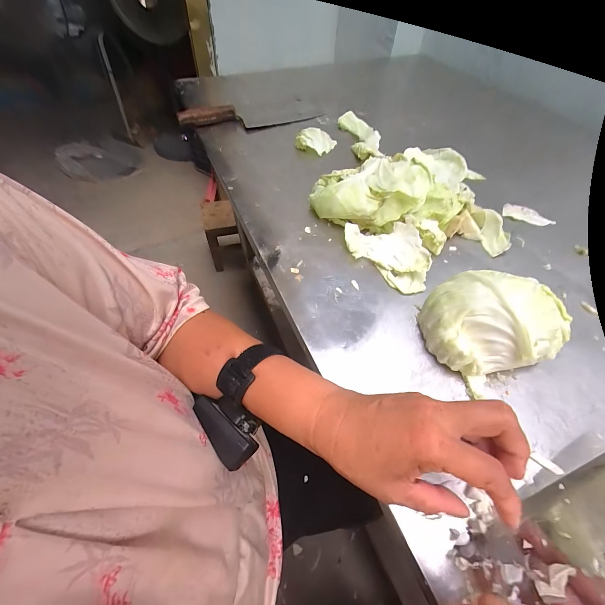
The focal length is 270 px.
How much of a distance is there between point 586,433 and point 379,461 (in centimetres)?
22.1

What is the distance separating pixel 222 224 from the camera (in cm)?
119.6

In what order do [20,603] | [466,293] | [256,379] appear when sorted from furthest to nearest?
[466,293], [256,379], [20,603]

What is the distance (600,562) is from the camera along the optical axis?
0.15 metres

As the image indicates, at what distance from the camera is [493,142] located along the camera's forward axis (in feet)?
2.58

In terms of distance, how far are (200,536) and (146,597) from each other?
54 mm

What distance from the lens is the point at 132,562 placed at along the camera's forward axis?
0.17 m

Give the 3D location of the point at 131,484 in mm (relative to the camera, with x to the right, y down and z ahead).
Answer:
(-108, 116, 174)

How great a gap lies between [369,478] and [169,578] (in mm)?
164

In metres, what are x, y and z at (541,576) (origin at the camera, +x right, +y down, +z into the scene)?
(0.136, 0.156, 0.156)

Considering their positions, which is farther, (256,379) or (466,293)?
(466,293)

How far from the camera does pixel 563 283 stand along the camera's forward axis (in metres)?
0.37

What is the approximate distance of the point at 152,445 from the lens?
0.20m

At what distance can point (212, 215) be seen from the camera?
1.21 meters

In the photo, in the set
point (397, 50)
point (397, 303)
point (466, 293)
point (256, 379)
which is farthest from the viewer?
point (397, 50)

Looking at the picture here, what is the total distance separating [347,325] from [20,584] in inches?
10.74

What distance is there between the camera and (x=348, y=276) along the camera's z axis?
1.128 ft

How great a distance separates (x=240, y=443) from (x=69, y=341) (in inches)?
5.97

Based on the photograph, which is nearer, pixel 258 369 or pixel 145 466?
pixel 145 466

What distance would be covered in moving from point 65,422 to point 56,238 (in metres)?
0.12

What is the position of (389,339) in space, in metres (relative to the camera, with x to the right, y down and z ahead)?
(0.094, 0.040, 0.297)

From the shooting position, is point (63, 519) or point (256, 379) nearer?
point (63, 519)

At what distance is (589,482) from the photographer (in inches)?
7.58
